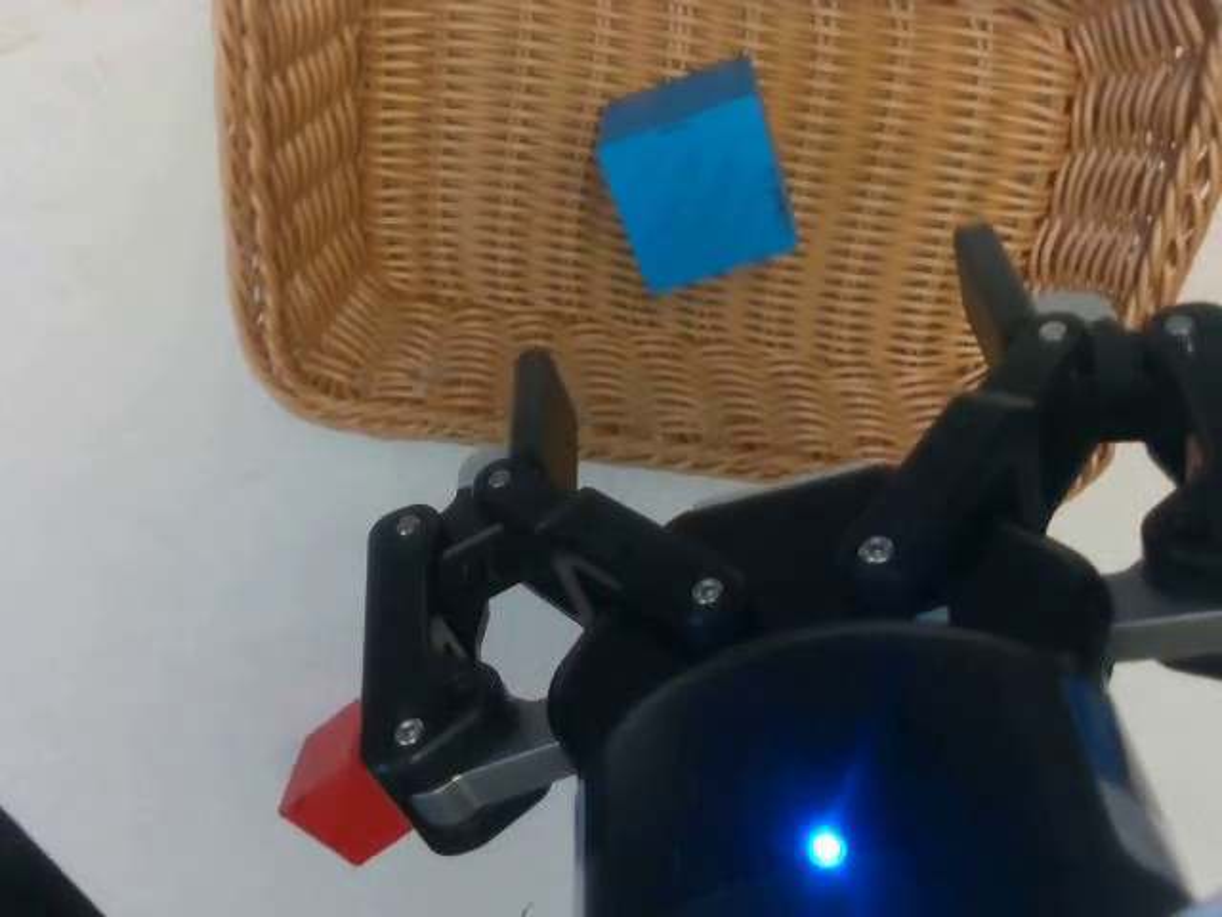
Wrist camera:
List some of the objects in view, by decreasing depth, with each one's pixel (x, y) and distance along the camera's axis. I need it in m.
- red cube: [329, 793]; 0.530 m
- wicker basket: [417, 201]; 0.417 m
- blue cube: [690, 165]; 0.345 m

